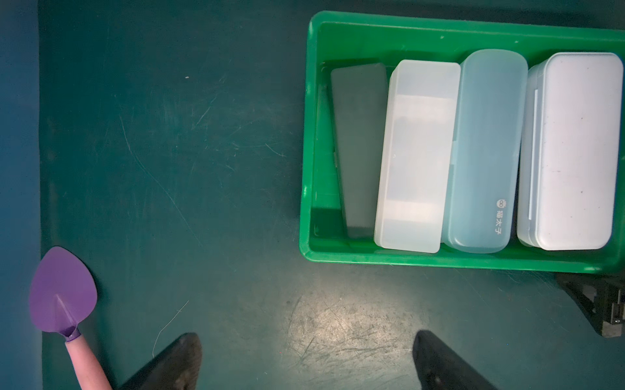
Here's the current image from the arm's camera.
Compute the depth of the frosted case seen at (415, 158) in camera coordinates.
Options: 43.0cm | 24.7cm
24.7cm

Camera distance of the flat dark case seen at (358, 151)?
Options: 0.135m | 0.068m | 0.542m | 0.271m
0.271m

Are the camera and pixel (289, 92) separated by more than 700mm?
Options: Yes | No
No

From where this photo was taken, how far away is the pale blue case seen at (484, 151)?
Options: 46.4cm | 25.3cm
25.3cm

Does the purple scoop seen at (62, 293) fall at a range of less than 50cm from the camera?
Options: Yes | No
Yes

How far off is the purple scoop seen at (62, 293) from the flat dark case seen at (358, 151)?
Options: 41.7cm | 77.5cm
41.7cm

